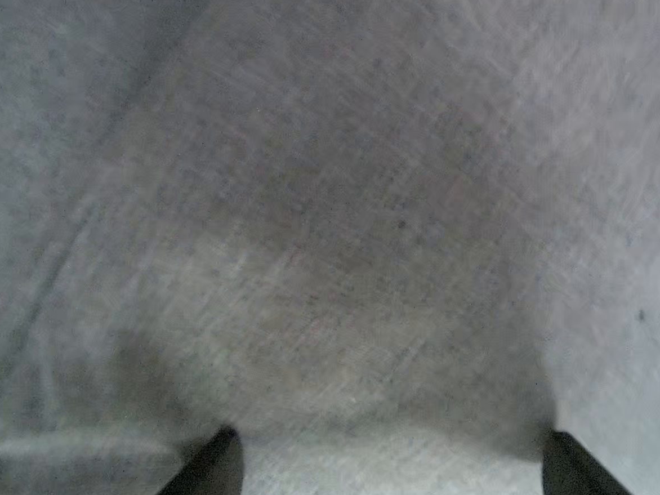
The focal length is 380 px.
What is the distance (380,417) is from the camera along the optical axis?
107 millimetres

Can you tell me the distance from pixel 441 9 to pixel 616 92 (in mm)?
47

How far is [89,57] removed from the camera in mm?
89

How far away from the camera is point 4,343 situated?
9.9cm

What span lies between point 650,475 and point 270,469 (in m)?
0.112

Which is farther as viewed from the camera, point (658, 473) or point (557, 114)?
point (658, 473)

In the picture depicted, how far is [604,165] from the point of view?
0.087 m

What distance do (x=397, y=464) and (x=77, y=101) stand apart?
4.62 inches

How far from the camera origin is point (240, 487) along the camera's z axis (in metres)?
0.100

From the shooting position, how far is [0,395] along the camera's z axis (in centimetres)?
10.3

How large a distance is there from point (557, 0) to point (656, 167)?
0.047 m

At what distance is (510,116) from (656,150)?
0.041 metres

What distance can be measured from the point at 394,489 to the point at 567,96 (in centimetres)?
10.8

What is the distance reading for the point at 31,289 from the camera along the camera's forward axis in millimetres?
97

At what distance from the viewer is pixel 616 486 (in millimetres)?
69

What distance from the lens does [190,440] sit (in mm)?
109

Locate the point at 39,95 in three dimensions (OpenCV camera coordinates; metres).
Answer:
(-0.062, -0.031, 0.089)

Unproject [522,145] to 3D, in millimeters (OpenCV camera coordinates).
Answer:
(47, -23, 86)

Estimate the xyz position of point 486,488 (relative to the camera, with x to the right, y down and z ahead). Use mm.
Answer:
(47, 67, 111)
